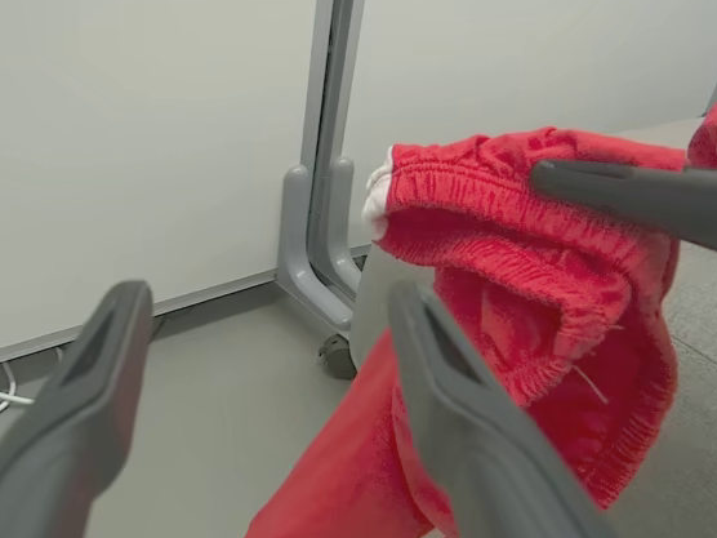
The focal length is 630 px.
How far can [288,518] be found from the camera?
0.236 metres

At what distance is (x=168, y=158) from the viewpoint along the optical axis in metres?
0.728

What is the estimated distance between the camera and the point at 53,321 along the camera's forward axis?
734 mm

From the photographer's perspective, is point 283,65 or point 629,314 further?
point 283,65

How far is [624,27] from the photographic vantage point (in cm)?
117.7

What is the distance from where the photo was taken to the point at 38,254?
67.9 cm

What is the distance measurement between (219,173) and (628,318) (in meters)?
0.655

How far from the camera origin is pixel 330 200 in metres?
0.925

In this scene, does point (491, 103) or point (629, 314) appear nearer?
point (629, 314)

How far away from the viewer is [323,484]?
228mm

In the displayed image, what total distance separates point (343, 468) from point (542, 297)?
92 mm

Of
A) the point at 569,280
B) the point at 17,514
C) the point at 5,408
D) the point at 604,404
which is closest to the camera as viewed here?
the point at 17,514

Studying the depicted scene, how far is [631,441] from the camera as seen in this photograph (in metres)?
0.212

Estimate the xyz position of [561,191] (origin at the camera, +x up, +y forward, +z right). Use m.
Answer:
(0.023, 0.196, 0.061)

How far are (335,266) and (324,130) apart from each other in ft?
0.701

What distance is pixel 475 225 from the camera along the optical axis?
0.211 m

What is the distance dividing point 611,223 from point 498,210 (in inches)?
1.27

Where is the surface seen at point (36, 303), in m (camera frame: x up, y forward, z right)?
(-0.041, 0.706, -0.375)

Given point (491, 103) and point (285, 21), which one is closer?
point (285, 21)

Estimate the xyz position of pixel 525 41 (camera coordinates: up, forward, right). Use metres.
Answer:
(0.364, 1.031, 0.267)

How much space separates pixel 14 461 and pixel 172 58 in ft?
2.206

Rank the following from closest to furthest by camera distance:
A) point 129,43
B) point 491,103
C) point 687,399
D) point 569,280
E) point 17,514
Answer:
point 17,514, point 569,280, point 687,399, point 129,43, point 491,103

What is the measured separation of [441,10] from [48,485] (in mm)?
917
